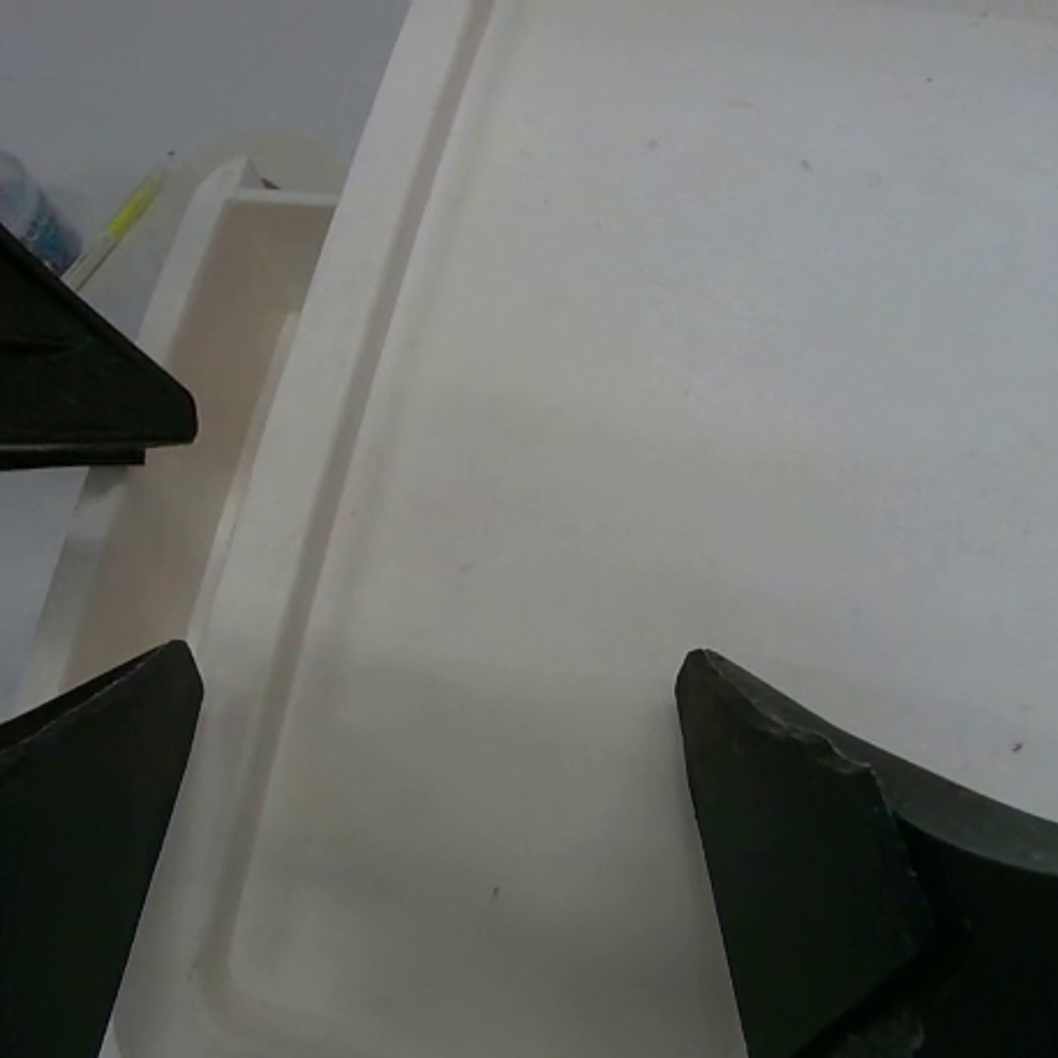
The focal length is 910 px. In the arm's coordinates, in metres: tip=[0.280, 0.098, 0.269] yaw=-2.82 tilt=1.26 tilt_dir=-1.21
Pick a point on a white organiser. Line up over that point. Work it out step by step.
White organiser: at (768, 333)
Going straight down, the gripper lands at: (443, 680)
Gap right in the picture ≈ 0.062 m
Gap up in the picture ≈ 0.066 m
Picture right, in the arm's axes = (cos(yaw), sin(yaw)) = (cos(-2.82), sin(-2.82)) = (-0.949, -0.316)
Picture up, in the arm's axes = (-sin(yaw), cos(yaw)) = (0.316, -0.949)
Move = gap right · picture right + gap up · picture up = 0.062 · (-0.949, -0.316) + 0.066 · (0.316, -0.949) = (-0.038, -0.082) m
New position = tip + move = (0.280, 0.098) + (-0.038, -0.082) = (0.242, 0.016) m
Distance to move = √((-0.038)² + (-0.082)²) = 0.090 m
Lined up before moving (within 0.02 m)? 0.090 ≥ 0.02, so no
